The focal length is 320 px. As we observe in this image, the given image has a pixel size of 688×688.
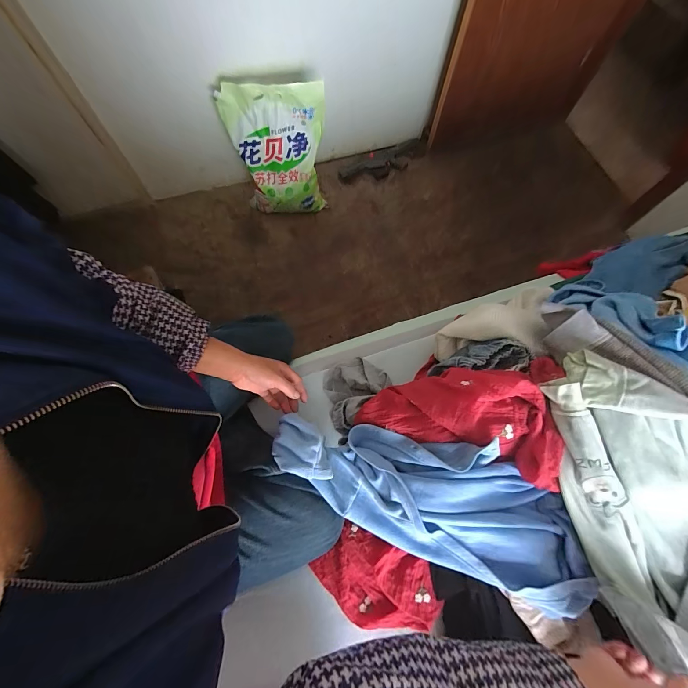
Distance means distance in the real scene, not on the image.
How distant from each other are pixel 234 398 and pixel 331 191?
113.6cm

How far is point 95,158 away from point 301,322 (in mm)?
973

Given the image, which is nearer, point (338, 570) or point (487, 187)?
point (338, 570)

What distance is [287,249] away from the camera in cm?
126.2

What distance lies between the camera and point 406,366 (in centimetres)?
64.5

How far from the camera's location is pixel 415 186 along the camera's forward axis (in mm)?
1397

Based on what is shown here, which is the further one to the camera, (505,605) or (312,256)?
(312,256)

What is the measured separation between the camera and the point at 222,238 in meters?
1.317

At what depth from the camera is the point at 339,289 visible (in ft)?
3.970

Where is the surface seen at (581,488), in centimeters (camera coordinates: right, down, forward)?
(32.5, 19.7, 43.6)

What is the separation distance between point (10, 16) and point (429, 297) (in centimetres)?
145.3

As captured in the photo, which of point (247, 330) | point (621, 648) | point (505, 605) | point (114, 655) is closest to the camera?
point (114, 655)

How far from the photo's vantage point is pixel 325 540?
480 mm

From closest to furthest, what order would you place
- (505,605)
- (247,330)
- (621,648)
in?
(621,648)
(505,605)
(247,330)

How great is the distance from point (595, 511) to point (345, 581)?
14.96 inches

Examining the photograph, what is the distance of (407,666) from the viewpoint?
23.3cm

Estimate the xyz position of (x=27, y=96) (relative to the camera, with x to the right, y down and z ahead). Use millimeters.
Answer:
(-980, -766, 987)

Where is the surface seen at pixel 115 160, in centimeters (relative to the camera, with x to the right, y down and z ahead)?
(-84.8, -68.1, 118.3)

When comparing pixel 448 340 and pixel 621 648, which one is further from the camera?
pixel 448 340

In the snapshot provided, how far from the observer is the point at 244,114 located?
1.055 meters

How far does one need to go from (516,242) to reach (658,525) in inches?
50.56

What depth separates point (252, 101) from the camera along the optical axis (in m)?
1.027

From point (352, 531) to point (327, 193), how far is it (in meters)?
1.320
